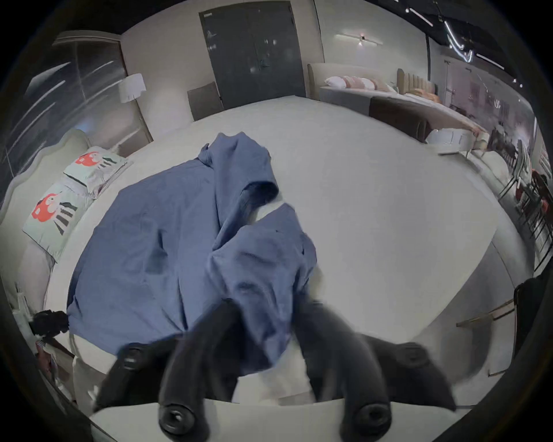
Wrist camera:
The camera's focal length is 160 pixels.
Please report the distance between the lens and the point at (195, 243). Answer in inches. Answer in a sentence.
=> The camera is separated from the point at (195, 243) by 7.1 in.
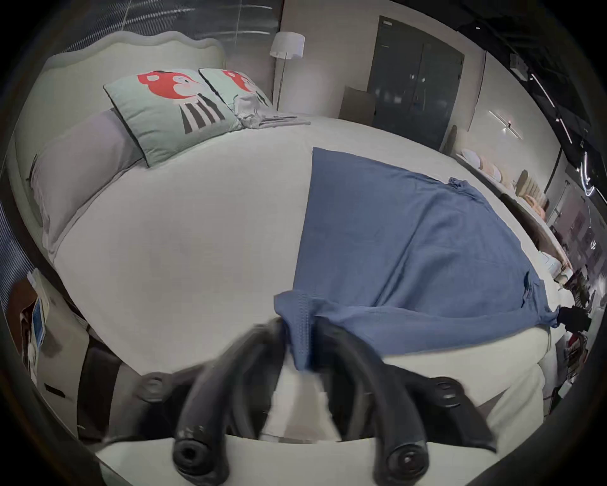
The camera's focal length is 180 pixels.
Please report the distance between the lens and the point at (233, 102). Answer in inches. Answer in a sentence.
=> The camera is separated from the point at (233, 102) by 23.8 in.
